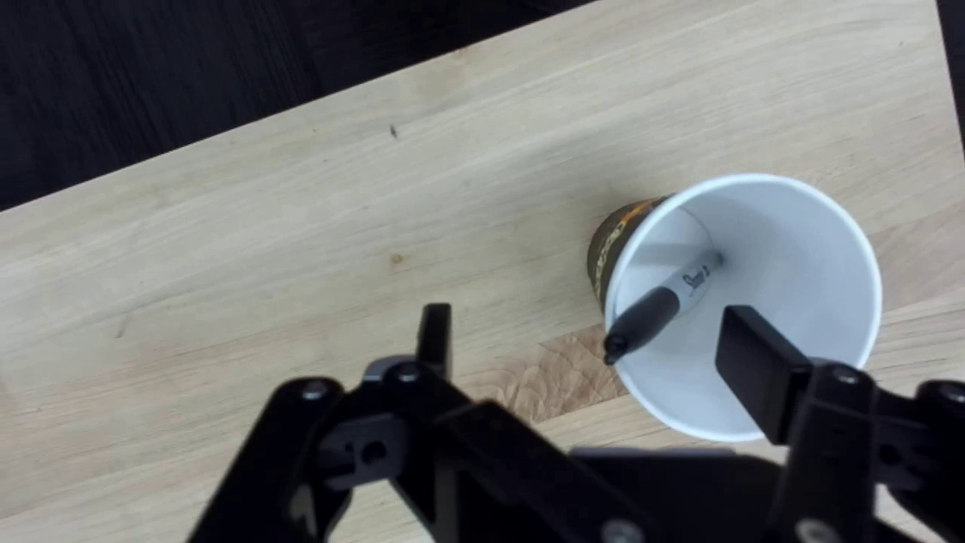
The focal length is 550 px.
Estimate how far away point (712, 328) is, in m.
0.237
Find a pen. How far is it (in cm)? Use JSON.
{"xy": [656, 309], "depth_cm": 18.3}
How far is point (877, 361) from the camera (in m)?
0.294
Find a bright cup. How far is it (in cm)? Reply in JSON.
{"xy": [787, 263], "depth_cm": 20.6}
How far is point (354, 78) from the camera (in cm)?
110.5
